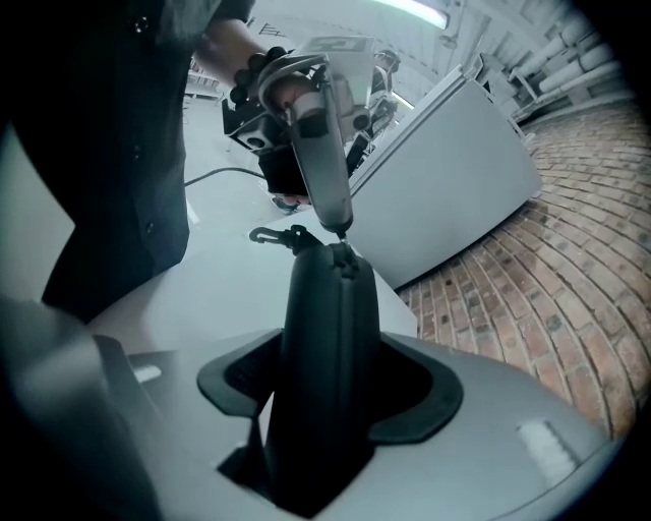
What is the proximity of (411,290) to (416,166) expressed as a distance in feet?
1.96

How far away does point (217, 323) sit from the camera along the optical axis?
0.20 m

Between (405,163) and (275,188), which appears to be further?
(405,163)

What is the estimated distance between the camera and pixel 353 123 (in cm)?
12.8

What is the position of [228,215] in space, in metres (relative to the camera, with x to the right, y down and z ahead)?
(-0.877, -0.354, 1.170)

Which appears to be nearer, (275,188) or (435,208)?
(275,188)

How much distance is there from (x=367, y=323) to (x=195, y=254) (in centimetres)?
29.9

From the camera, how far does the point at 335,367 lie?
7.1cm

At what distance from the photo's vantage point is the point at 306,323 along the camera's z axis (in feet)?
0.27

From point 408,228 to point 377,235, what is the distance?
13.9cm

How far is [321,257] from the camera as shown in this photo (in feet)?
0.30

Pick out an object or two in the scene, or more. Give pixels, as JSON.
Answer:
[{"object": "black glasses case", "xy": [328, 335]}, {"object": "black clip", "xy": [272, 236]}]

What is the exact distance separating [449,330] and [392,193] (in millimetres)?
543

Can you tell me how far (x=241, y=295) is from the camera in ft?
0.80

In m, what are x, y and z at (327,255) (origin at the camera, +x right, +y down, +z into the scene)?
(-0.001, 0.000, 0.094)

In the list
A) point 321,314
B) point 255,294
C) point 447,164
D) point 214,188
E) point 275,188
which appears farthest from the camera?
point 214,188

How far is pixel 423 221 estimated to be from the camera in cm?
56.5

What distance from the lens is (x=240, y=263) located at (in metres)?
0.27
